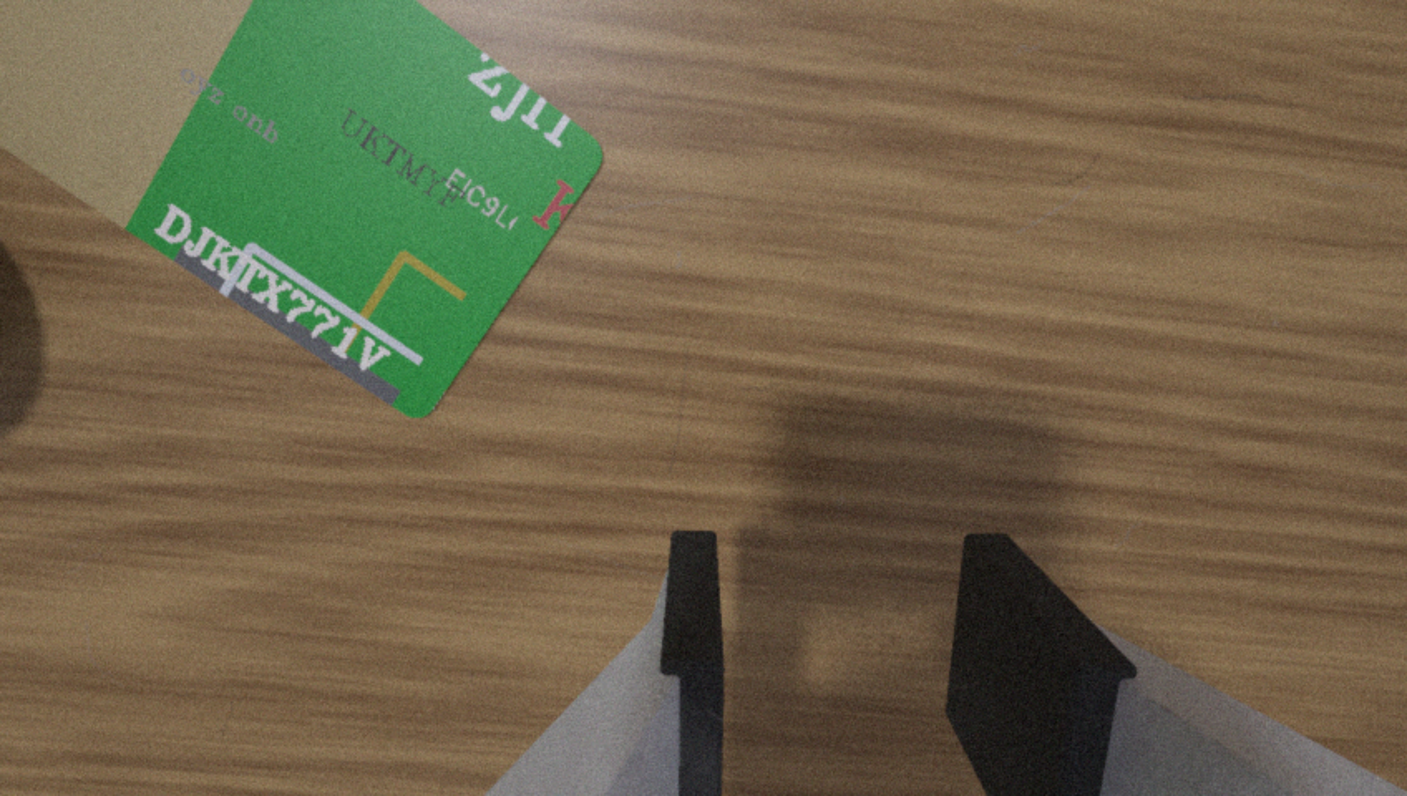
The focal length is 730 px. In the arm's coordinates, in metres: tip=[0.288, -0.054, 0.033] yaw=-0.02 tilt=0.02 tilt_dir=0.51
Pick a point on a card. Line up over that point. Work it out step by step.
Card: pixel (304, 165)
Where the gripper would land: (791, 509)
Gap right in the image ≈ -0.076 m
Gap up in the image ≈ 0.055 m
Image right, in the arm's axes = (cos(yaw), sin(yaw)) = (cos(-0.02), sin(-0.02)) = (1.000, -0.020)
Image up, in the arm's axes = (-sin(yaw), cos(yaw)) = (0.020, 1.000)
Move = gap right × image right + gap up × image up = -0.076 × (1.000, -0.020) + 0.055 × (0.020, 1.000) = (-0.075, 0.057) m
Target = tip + move = (0.288, -0.054) + (-0.075, 0.057) = (0.213, 0.003) m
Distance to move = √((-0.075)² + 0.057²) = 0.094 m
Lined up to begin with (within 0.02 m)? 0.094 ≥ 0.02, so no
